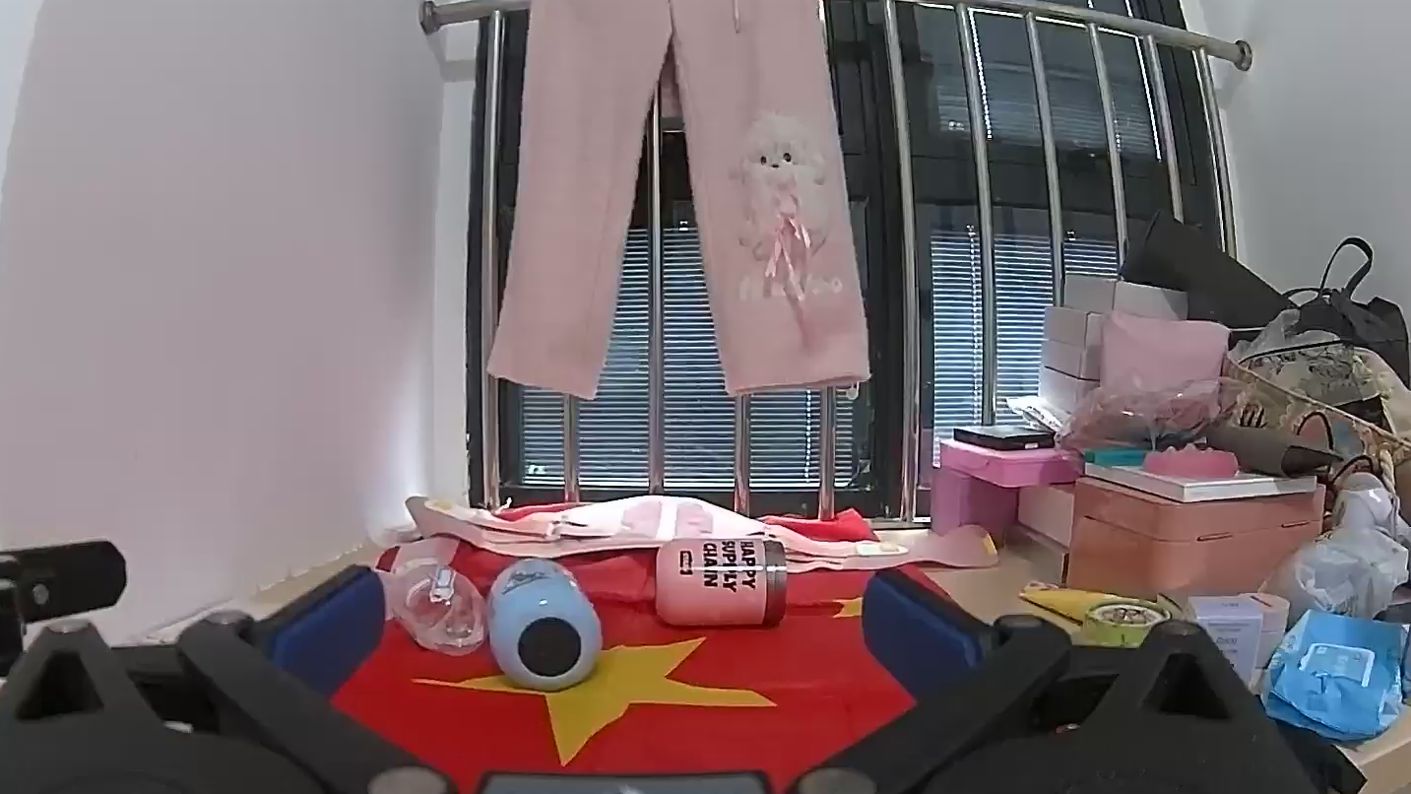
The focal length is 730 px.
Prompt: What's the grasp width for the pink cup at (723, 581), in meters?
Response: The physical width of the pink cup at (723, 581) comes out to 0.082 m.

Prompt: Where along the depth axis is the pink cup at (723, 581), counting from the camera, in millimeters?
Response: The camera is separated from the pink cup at (723, 581) by 638 mm.

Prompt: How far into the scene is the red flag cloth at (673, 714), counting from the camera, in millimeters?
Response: The z-distance from the camera to the red flag cloth at (673, 714) is 469 mm.

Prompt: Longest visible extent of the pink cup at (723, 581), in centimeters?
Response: Physically, the pink cup at (723, 581) is about 11.7 cm in length.

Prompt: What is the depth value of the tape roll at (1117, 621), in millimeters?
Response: The tape roll at (1117, 621) has a depth from the camera of 481 mm.

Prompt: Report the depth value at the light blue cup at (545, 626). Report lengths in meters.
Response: The range from the camera to the light blue cup at (545, 626) is 0.506 m.

